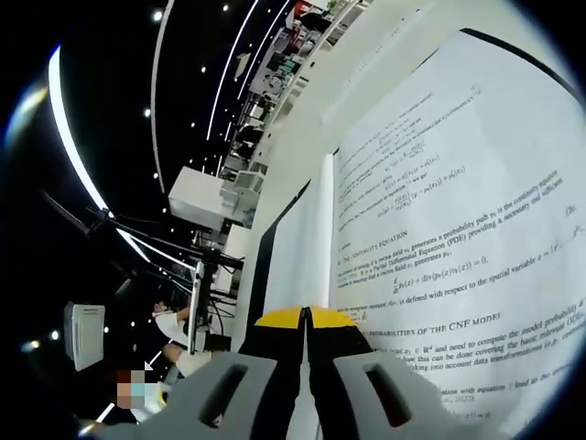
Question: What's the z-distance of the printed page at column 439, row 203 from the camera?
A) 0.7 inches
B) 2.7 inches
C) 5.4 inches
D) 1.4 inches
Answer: B

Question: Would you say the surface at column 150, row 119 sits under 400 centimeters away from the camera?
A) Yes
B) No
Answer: A

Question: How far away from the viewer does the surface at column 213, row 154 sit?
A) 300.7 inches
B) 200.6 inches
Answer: B

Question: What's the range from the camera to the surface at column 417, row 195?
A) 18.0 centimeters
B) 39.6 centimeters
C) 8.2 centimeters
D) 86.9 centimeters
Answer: C

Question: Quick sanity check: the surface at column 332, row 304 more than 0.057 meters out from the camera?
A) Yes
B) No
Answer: A

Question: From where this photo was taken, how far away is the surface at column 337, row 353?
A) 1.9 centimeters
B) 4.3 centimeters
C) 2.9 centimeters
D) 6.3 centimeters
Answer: D

